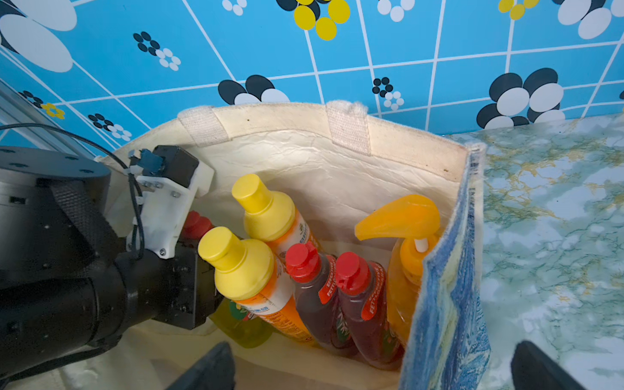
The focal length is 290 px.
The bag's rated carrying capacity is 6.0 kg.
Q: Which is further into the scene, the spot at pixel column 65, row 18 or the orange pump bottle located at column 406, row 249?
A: the spot at pixel column 65, row 18
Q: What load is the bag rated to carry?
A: 6.0 kg
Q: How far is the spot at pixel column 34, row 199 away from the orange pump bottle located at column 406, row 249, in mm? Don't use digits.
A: two hundred twenty-six millimetres
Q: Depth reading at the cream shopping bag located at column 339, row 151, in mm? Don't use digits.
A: two hundred thirty-eight millimetres
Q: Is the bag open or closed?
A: The bag is open at the top.
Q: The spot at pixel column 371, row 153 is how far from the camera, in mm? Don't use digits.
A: two hundred six millimetres
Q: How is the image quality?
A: Fairly sharp and well lit
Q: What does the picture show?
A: A black robotic arm or gripper is beside an open cream-lined bag holding several capped bottles and an orange pump bottle, on a marble-patterned surface by a blue tiled wall.
